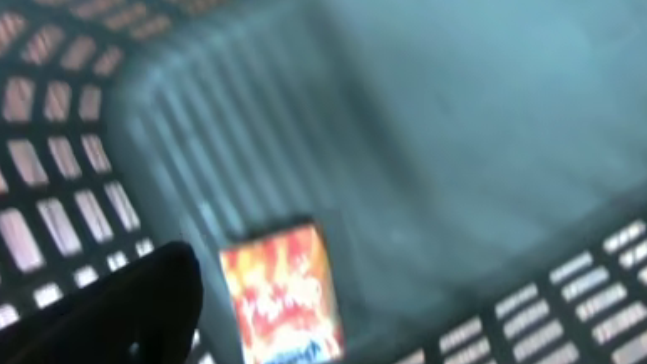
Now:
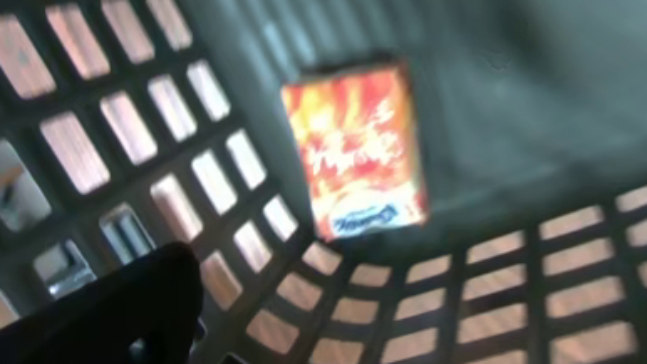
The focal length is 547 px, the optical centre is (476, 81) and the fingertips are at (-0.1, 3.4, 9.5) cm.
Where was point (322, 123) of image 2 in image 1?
[255, 277]
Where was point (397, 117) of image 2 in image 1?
[317, 265]
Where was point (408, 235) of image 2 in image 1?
out of view
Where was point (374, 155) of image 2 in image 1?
[299, 298]
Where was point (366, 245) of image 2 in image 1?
out of view
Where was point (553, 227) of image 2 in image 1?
[446, 337]
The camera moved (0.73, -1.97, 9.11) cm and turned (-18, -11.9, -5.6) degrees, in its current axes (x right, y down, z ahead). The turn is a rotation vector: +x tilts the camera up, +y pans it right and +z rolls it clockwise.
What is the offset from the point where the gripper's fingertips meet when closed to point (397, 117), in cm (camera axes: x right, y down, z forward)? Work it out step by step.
Same point in image 1: (317, 265)
Lens distortion: small
With the camera's turn undone = (317, 265) rotated by (18, 11.9, 5.6) degrees = (433, 74)
Parallax in y = 74 − 117 = -43 px
Pixels from centre = 74 − 81 = -7 px
Depth = (focal length × move down − pixels from centre × move ahead) / parallax = (547 × (-1.97) − (-7) × 9.11) / (-43) = (-1077.59 − (-63.77)) / (-43) = -1013.82 / (-43) = 23.6 cm
Right of the camera = (x − centre x) × depth / focal length = (397 − 476) × 23.6 / 547 = -3.4 cm
Down from the camera = (y − centre y) × depth / focal length = (117 − 81) × 23.6 / 547 = 1.6 cm
Offset = (right, down, depth) − fingertips = (-3.4, 1.6, 23.6) − (-0.1, 3.4, 9.5) = (-3.3, -1.8, 14.1) cm
Would closing now pinch that exact spot? no
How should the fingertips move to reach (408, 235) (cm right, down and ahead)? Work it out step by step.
Same point in image 1: out of view, so can't triangulate
Depth by eye ≈ 26.4 cm
Right of the camera = (x − centre x) × depth / focal length = (408 − 476) × 26.4 / 547 = -3.3 cm
Down from the camera = (y − centre y) × depth / focal length = (235 − 81) × 26.4 / 547 = 7.4 cm
Offset = (right, down, depth) − fingertips = (-3.3, 7.4, 26.4) − (-0.1, 3.4, 9.5) = (-3.2, 4.0, 16.9) cm
Would closing now pinch that exact spot? no
